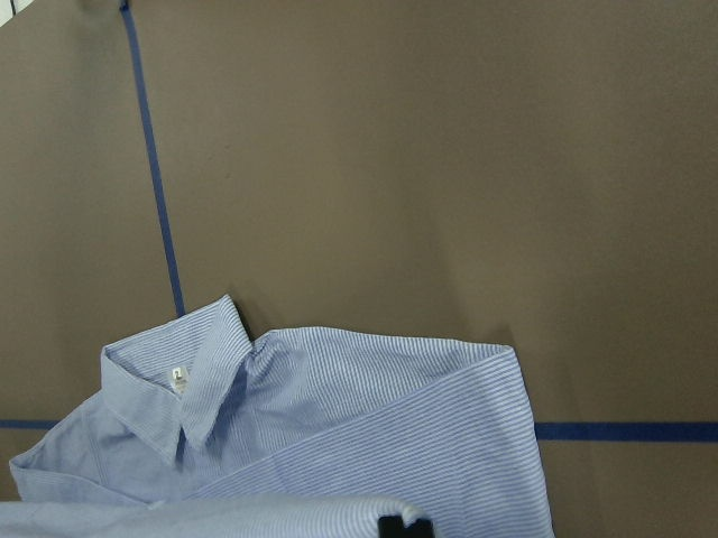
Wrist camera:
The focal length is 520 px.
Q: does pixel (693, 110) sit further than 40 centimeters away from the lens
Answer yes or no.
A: No
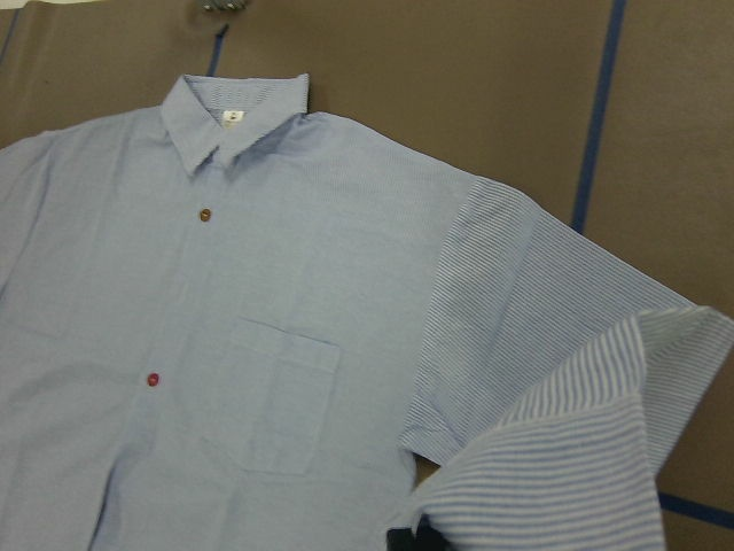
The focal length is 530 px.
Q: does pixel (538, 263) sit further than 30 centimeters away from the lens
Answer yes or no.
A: Yes
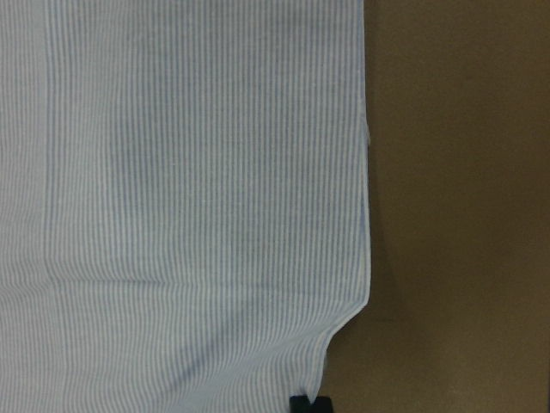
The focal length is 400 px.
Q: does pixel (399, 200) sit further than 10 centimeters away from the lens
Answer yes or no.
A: Yes
